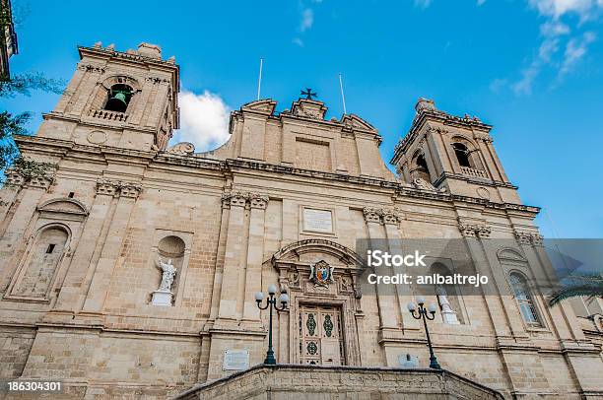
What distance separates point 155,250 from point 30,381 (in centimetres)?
503

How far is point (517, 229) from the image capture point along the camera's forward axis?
1838 cm

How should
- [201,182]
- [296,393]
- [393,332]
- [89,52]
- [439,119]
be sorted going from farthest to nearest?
[439,119] > [89,52] > [201,182] > [393,332] > [296,393]

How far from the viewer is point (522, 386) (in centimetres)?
1305

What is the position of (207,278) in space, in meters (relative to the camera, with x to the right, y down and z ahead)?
(-3.30, 2.75, 13.12)

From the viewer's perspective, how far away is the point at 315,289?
13.6 metres

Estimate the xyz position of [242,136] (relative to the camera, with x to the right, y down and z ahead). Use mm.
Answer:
(-2693, -2920, 17203)

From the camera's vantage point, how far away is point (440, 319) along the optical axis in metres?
14.3

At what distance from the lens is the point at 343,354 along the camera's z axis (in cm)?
1270

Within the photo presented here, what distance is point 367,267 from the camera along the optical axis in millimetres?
14594

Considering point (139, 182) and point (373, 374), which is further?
point (139, 182)

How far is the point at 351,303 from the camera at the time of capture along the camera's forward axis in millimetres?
13602

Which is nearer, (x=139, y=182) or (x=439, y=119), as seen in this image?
(x=139, y=182)

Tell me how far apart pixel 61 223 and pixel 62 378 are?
17.7 ft

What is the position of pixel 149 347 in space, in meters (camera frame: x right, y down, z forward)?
(-4.56, 4.41, 11.22)

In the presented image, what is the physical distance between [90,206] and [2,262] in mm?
3096

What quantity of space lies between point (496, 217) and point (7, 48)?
1018 inches

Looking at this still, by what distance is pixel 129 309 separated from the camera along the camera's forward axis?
11.8 metres

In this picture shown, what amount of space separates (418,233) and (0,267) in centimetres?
1536

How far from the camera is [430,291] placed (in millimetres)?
15234

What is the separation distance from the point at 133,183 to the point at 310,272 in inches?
298

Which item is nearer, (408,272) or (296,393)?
(296,393)

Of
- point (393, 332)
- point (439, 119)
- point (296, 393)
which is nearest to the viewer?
point (296, 393)
